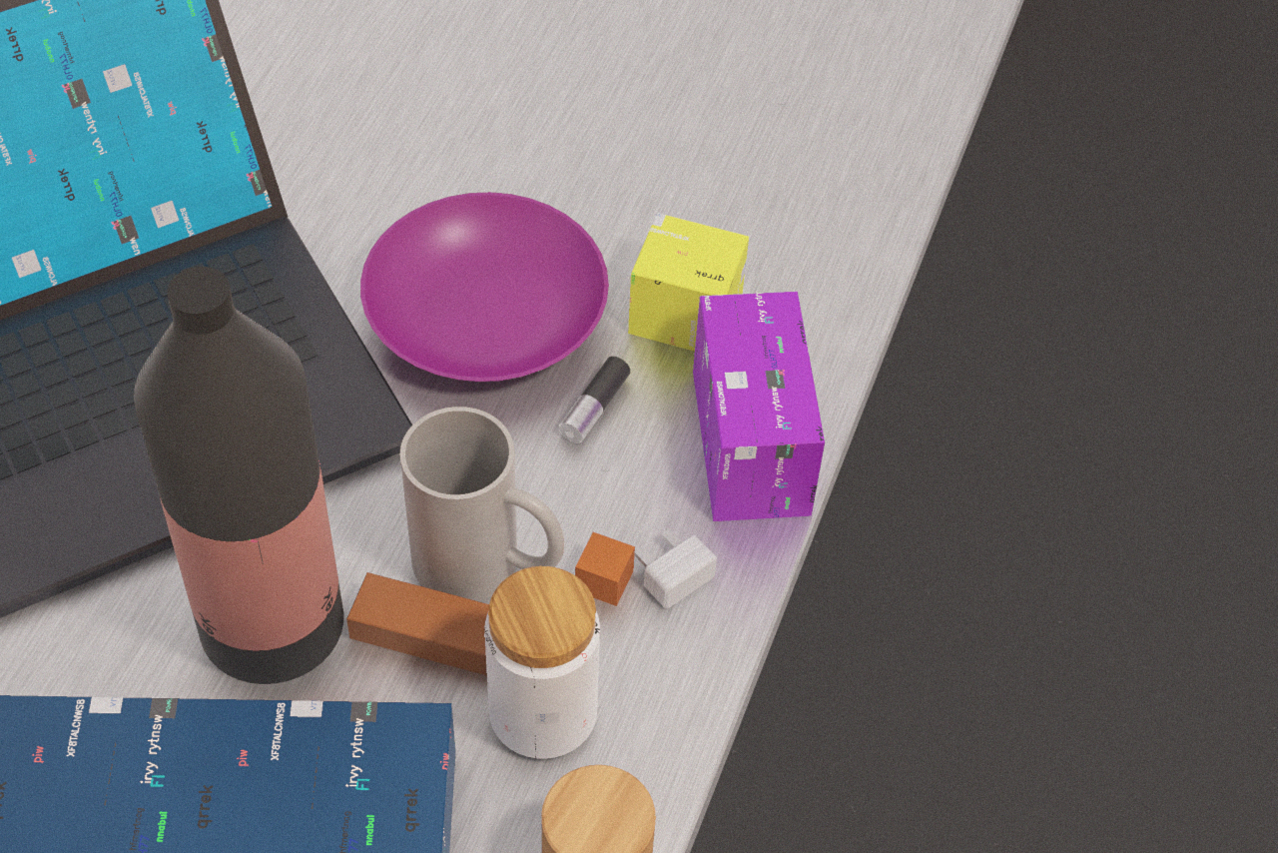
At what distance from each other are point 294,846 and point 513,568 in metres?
0.246

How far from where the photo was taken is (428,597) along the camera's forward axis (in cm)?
120.6

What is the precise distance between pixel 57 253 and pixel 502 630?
466 mm

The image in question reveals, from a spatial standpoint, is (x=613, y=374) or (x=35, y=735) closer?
(x=35, y=735)

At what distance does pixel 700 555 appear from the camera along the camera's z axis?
1.231 metres

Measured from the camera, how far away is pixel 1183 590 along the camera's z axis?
2.119 m

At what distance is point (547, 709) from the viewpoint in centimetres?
111.8

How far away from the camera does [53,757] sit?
109.5 cm

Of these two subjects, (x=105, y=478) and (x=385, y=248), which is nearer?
(x=105, y=478)

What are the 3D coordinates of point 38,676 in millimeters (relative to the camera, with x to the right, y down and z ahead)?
(-358, 149, 1193)

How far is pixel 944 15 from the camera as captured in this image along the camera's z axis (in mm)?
1567

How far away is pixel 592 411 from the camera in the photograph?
1305mm

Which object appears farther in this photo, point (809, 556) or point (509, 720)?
point (809, 556)

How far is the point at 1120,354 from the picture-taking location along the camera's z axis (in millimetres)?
2309

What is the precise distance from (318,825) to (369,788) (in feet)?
0.112

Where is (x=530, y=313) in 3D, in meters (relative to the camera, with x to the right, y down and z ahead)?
(-0.074, -0.078, 1.368)

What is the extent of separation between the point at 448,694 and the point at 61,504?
10.93 inches
